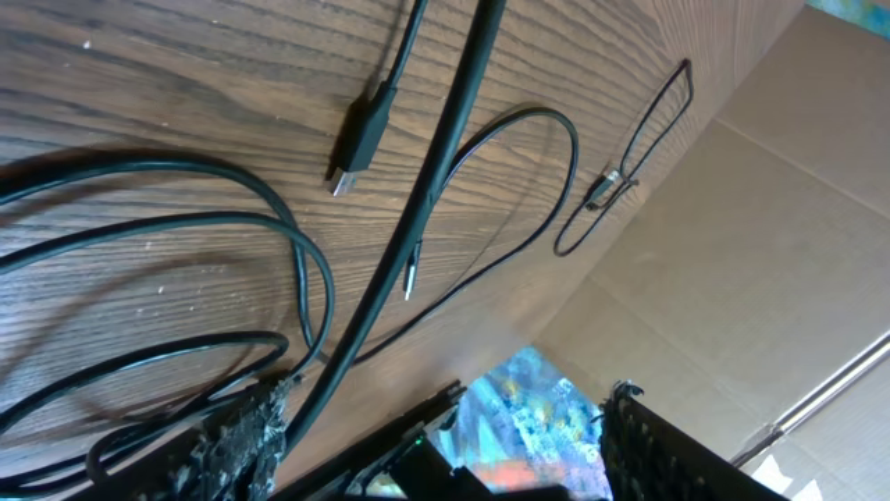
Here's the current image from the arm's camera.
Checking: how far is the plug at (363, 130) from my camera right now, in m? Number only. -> 0.172
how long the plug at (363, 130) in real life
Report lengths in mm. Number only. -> 47
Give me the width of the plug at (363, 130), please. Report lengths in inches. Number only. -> 0.6
